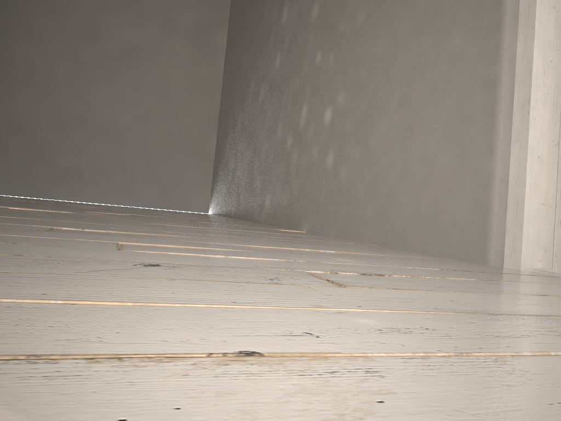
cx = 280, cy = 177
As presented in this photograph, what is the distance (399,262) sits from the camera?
1.22 m

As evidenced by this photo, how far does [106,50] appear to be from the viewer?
17.3 ft

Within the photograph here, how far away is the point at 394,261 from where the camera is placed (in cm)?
122

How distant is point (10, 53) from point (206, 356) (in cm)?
557

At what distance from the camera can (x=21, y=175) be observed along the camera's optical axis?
16.3ft

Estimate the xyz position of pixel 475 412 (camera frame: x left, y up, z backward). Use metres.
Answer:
(-0.11, -0.13, -0.26)

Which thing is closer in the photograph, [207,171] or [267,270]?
[267,270]

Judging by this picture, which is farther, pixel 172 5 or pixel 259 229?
pixel 172 5

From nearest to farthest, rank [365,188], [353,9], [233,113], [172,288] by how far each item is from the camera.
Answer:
[172,288] → [365,188] → [353,9] → [233,113]

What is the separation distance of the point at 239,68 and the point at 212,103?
2.99ft

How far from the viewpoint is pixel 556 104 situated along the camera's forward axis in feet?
4.47

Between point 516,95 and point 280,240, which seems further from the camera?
point 280,240

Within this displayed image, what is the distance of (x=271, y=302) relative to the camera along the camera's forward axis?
52 centimetres

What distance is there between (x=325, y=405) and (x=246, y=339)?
124 millimetres

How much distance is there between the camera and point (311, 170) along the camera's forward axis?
8.99 feet

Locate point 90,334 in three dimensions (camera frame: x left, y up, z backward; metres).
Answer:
(0.14, -0.11, -0.34)

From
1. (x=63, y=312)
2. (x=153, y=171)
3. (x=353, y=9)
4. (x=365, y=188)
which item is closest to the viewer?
(x=63, y=312)

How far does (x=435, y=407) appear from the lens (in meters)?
0.27

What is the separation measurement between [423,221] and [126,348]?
1506mm

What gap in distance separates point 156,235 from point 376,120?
113 centimetres

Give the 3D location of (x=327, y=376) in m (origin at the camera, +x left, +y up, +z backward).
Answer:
(-0.03, -0.12, -0.30)

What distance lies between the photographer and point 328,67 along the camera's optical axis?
2.67 meters

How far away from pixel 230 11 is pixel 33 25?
2113 millimetres
